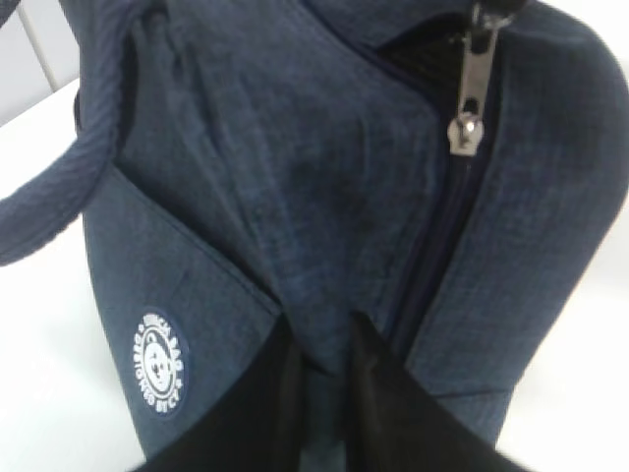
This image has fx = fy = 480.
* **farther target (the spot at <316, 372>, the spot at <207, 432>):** the spot at <316, 372>
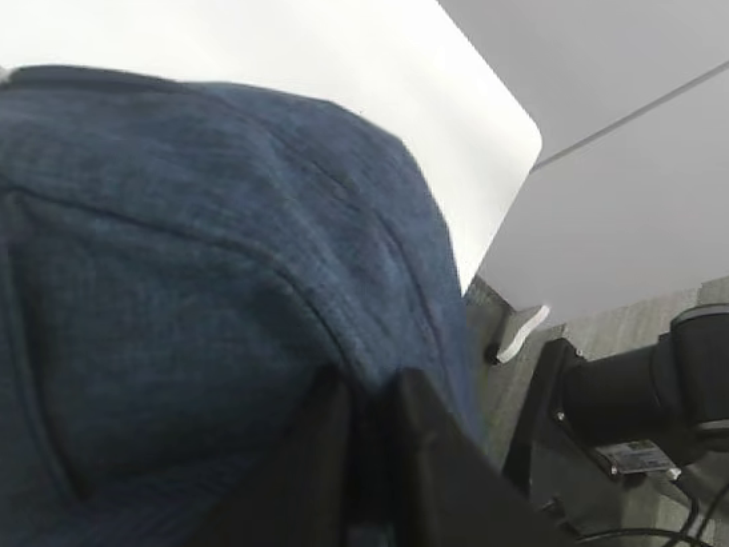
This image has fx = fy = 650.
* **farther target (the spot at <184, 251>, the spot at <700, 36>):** the spot at <700, 36>
